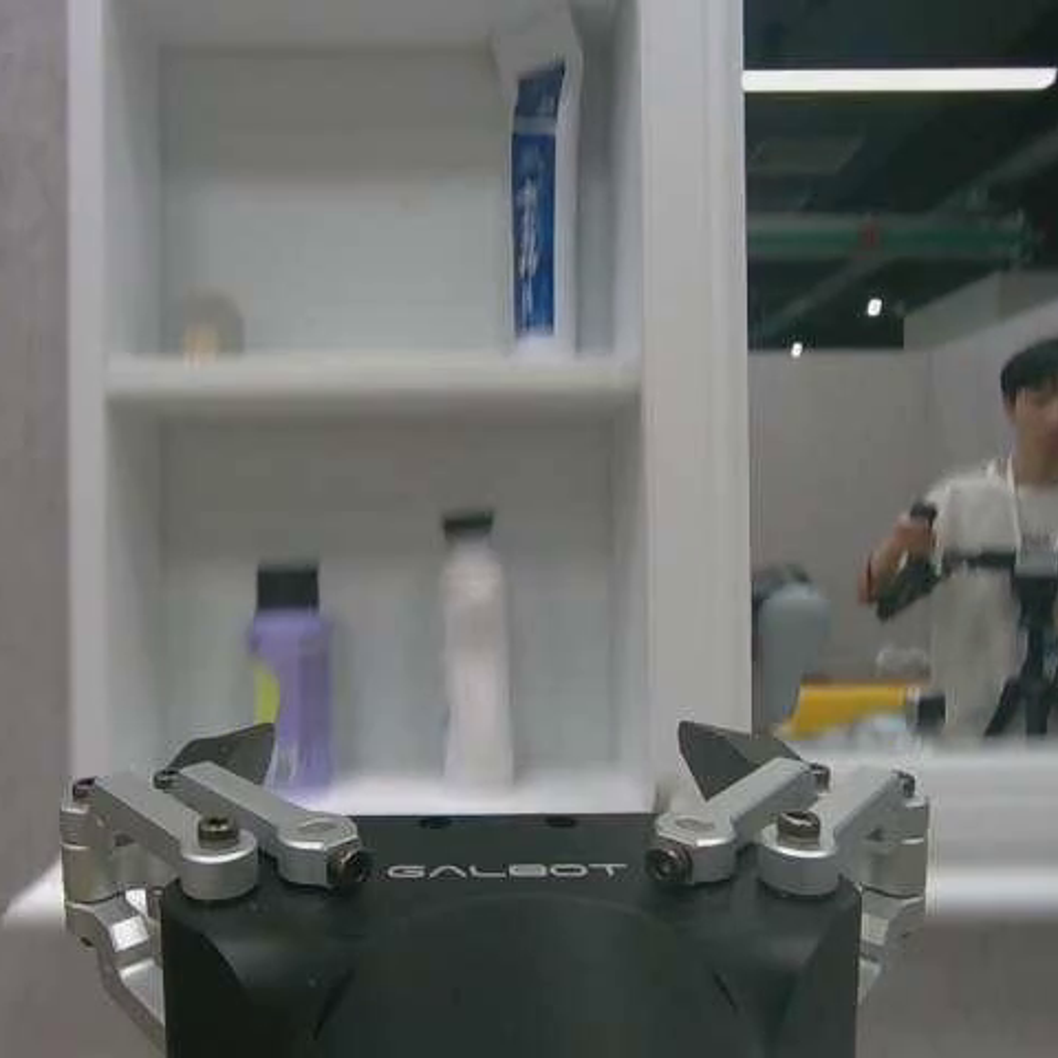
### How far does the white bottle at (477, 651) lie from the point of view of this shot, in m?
0.459m, roughly.

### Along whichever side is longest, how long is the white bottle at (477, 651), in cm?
I'd say 14.4cm.

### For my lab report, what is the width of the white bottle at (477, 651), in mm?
Something like 34mm.

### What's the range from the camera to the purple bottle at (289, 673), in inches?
The purple bottle at (289, 673) sits about 17.9in away.

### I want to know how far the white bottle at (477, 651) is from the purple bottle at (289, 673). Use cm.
Best guess: 9.9cm.

